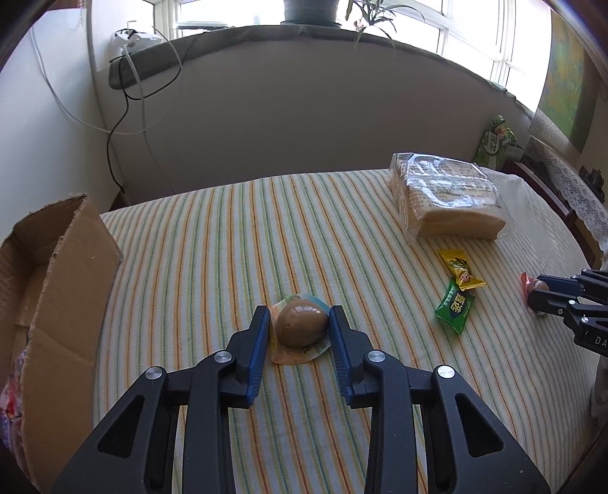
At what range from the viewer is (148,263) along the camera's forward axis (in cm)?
15.1

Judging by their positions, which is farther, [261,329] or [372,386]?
[261,329]

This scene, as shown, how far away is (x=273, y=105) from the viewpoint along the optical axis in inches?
16.96

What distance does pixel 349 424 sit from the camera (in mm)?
92

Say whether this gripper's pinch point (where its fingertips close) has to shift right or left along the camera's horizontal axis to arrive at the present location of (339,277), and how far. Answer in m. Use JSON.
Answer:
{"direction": "right", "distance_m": 0.026}

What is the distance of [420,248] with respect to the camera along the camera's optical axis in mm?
167

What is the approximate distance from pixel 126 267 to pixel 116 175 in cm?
45.0

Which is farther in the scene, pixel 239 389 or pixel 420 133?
pixel 420 133

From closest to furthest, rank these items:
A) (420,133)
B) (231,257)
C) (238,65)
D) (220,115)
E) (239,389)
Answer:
(239,389), (231,257), (238,65), (220,115), (420,133)

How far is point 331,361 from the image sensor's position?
11.4 centimetres

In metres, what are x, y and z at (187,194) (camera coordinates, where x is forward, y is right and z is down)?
(0.207, -0.111, -0.057)

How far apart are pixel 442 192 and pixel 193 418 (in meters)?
0.209

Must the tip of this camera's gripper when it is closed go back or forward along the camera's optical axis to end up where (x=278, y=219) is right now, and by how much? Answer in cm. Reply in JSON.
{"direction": "forward", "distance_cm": 5.1}

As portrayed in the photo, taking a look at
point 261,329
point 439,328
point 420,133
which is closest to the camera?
point 261,329

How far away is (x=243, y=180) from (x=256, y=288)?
463 mm

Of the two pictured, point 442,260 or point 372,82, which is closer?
point 442,260

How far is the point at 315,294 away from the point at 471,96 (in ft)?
2.723

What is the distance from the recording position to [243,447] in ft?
0.269

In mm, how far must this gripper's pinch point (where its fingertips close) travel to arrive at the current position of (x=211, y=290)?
57

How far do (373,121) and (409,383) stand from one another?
60.7 cm

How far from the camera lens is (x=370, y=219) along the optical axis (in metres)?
0.186

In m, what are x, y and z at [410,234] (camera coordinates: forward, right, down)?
(0.167, 0.086, -0.014)

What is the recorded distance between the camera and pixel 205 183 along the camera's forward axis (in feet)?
1.694

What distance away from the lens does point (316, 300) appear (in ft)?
0.418

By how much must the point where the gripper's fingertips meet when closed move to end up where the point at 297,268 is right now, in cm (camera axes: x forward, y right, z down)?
(2.2, -0.1, -2.4)

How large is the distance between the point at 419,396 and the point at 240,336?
76mm

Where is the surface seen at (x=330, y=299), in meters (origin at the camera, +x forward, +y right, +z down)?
(0.139, 0.019, 0.028)
